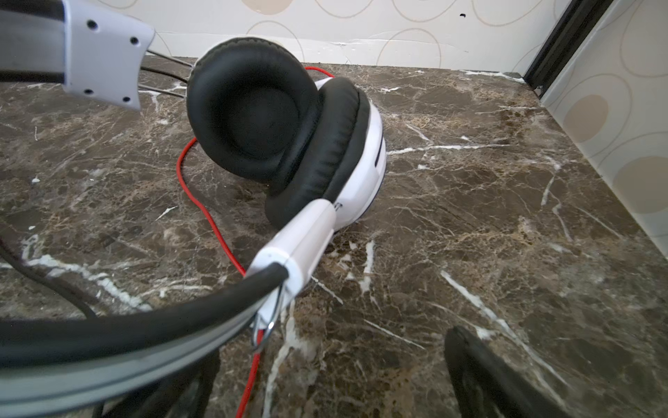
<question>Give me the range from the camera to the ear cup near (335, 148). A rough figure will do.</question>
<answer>About 13 centimeters.</answer>
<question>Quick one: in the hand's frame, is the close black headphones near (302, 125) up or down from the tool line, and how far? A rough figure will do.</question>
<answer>It's 7 centimeters up in the gripper's frame.</answer>
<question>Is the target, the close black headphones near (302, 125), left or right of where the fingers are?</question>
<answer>Pretty sure it's left.</answer>
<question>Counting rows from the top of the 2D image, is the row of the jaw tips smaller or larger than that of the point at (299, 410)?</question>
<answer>The row number is smaller for the jaw tips.</answer>
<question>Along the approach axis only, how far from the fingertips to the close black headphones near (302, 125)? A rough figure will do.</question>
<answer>Something like 7 centimeters.</answer>
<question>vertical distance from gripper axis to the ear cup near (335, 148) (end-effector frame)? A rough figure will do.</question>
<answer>6 centimeters up relative to the gripper axis.</answer>
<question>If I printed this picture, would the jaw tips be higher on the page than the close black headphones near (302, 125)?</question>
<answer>No.</answer>
